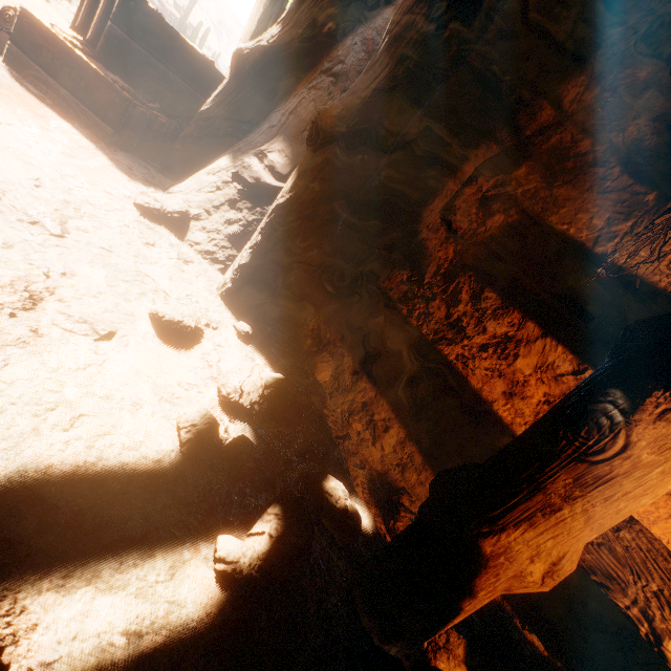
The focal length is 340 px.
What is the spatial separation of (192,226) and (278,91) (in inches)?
57.8

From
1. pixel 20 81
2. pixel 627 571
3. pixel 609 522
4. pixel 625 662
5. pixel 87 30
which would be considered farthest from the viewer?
pixel 87 30

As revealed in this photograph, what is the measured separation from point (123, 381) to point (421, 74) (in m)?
2.13

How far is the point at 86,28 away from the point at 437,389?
163 inches

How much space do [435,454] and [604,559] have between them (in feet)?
2.97

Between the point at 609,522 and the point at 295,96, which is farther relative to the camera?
the point at 295,96

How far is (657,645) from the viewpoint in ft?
3.46

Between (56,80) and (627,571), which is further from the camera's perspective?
(56,80)

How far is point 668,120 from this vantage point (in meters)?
1.49

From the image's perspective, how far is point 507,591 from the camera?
1143 mm

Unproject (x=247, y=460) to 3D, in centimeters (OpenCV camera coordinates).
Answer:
(-35, 51, 135)

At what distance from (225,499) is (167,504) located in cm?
22

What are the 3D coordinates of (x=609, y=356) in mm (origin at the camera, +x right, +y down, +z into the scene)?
(920, 72, 1126)

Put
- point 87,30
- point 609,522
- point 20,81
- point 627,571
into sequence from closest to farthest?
point 609,522 < point 627,571 < point 20,81 < point 87,30

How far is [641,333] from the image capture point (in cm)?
104

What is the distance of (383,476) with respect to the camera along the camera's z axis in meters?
2.14

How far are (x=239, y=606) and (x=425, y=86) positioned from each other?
2471 mm

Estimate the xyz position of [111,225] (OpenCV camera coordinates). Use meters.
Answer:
(-1.36, -0.67, 2.04)

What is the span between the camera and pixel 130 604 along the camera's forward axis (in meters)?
0.84

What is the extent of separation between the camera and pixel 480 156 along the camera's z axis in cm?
202

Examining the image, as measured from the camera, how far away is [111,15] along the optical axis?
8.75 feet

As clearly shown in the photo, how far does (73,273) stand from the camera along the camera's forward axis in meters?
1.57

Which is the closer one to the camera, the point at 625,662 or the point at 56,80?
the point at 625,662
